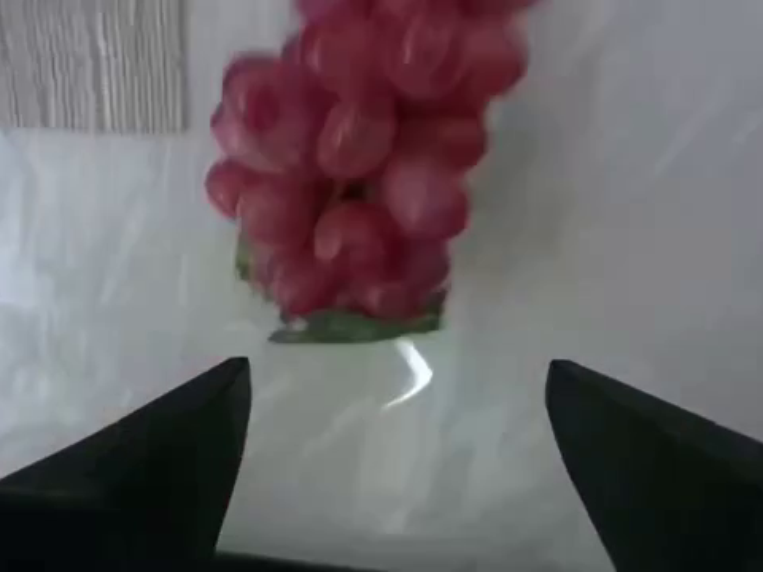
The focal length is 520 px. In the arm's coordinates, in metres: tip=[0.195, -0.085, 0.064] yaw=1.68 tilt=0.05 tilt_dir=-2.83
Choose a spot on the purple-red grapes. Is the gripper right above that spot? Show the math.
Purple-red grapes: pixel (358, 159)
Going straight down, the gripper lands at: (388, 295)
Offset right in the image: about -0.009 m
Offset up in the image: about 0.045 m
Image right, in the arm's axes = (cos(yaw), sin(yaw)) = (cos(1.68), sin(1.68)) = (-0.109, 0.994)
Image up, in the arm's axes = (-sin(yaw), cos(yaw)) = (-0.994, -0.109)
Move = offset right * image right + offset up * image up = -0.009 * (-0.109, 0.994) + 0.045 * (-0.994, -0.109) = (-0.044, -0.014) m
New position = tip + move = (0.195, -0.085) + (-0.044, -0.014) = (0.151, -0.099) m
Distance to move = sqrt((-0.044)^2 + (-0.014)^2) = 0.046 m
Lined up (within 0.02 m)? 0.046 >= 0.02, so no
